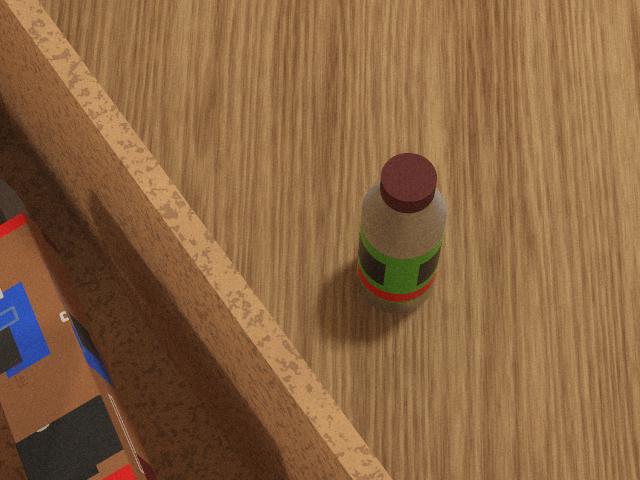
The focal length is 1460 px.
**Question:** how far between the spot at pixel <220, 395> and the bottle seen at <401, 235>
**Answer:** 13.1 centimeters

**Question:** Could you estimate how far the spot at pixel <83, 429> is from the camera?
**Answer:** 67.5 centimeters

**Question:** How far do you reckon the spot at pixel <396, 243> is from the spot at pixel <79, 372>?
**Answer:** 19.9 centimeters

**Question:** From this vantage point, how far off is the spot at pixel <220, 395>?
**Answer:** 77.3 centimeters

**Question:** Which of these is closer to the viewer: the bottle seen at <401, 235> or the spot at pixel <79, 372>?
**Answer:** the spot at pixel <79, 372>

